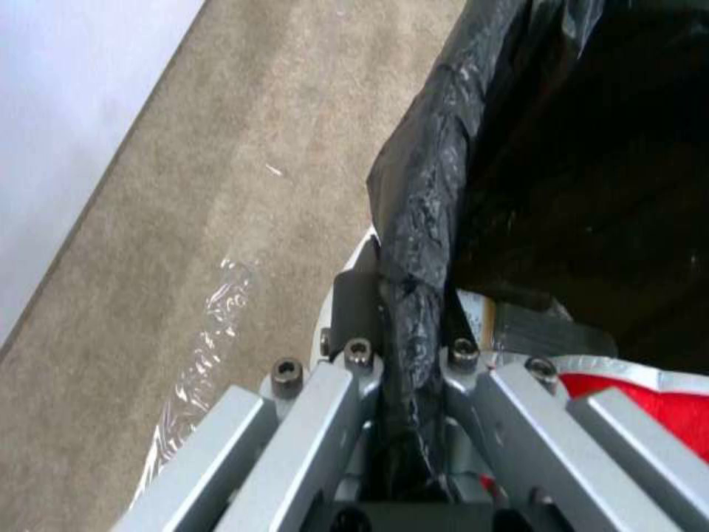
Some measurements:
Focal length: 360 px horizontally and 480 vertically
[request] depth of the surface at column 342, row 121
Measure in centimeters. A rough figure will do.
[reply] 64cm
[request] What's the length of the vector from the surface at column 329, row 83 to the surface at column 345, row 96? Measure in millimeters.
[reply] 34mm
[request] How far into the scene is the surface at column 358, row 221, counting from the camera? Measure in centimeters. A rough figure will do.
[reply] 57cm
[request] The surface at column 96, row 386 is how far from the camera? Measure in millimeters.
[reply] 403mm
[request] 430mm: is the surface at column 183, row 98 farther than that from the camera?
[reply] yes
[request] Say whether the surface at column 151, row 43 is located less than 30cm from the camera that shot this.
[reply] no
